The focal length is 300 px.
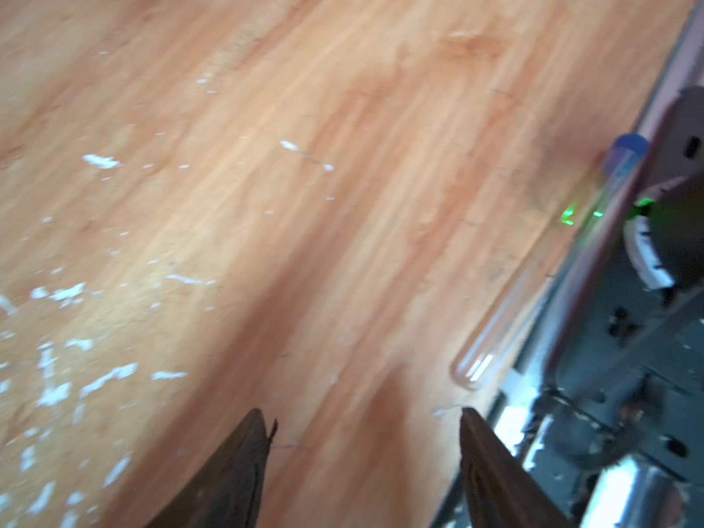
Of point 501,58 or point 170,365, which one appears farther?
point 501,58

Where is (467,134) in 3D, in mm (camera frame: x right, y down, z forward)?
(75, -79, 188)

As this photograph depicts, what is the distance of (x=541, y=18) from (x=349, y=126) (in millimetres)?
163

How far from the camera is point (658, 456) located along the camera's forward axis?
0.411 ft

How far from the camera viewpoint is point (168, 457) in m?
0.16

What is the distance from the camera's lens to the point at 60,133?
0.23m

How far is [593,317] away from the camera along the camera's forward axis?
0.14 metres

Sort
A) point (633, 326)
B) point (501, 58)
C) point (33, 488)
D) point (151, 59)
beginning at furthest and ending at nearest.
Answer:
point (151, 59)
point (501, 58)
point (33, 488)
point (633, 326)

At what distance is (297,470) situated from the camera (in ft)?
0.49

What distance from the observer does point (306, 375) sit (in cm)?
16.1

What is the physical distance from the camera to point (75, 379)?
6.94 inches

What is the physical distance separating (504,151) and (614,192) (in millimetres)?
65

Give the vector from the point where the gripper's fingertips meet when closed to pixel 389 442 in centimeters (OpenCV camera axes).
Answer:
(1.5, 3.4, 5.1)

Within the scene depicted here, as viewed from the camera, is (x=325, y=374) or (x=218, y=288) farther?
(x=218, y=288)

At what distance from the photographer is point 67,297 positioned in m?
0.19

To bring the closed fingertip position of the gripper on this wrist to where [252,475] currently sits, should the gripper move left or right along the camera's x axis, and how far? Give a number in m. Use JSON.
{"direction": "left", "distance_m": 0.033}

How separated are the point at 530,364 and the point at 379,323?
0.261 ft

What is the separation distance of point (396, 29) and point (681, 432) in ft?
0.92

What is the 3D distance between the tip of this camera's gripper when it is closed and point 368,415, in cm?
6.0

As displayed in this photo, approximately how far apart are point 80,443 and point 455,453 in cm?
19.6

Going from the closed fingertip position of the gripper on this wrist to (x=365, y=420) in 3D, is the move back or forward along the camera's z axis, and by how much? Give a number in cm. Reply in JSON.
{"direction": "forward", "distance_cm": 5.5}

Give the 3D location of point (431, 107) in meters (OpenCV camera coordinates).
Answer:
(0.054, -0.100, 0.197)

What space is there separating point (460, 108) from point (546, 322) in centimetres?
13.6

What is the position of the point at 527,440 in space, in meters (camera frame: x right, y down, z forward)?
(0.085, 0.079, 0.141)

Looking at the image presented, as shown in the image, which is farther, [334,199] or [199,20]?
[199,20]

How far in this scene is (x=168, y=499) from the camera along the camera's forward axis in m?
0.15

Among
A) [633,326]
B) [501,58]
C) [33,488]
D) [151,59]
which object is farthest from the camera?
[151,59]
